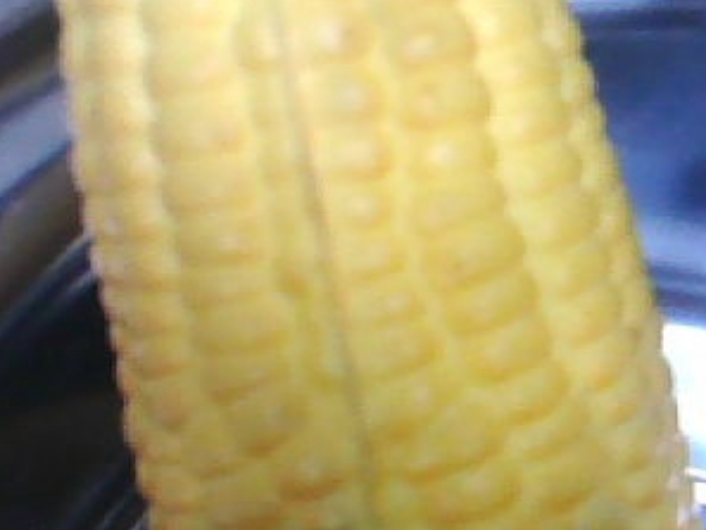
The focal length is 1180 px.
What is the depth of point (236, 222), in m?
0.089
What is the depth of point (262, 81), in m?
0.086
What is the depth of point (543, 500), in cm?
8.8
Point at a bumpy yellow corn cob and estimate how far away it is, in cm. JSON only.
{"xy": [402, 433], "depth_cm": 8.9}
